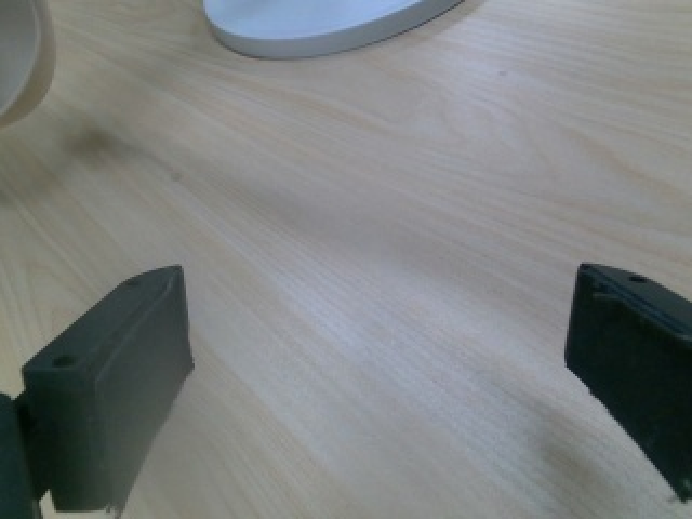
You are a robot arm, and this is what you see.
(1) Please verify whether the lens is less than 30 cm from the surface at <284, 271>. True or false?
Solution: True
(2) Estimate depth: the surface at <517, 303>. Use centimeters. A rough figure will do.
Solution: 15 cm
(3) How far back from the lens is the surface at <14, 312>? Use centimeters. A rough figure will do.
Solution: 21 cm
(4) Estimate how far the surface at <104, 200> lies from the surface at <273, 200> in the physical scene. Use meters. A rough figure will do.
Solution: 0.10 m
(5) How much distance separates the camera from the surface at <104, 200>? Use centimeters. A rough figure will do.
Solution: 24 cm
